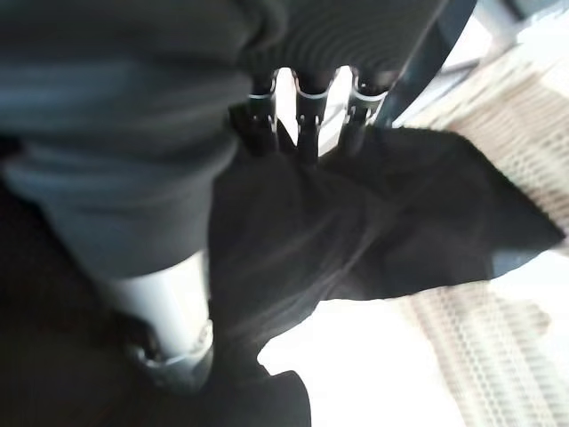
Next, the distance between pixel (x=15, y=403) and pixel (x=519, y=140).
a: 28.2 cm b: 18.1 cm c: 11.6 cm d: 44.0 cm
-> a: 28.2 cm
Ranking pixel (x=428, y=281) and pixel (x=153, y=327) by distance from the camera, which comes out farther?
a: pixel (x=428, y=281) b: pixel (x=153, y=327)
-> a: pixel (x=428, y=281)
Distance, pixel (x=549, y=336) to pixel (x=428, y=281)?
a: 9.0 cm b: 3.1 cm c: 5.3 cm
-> a: 9.0 cm
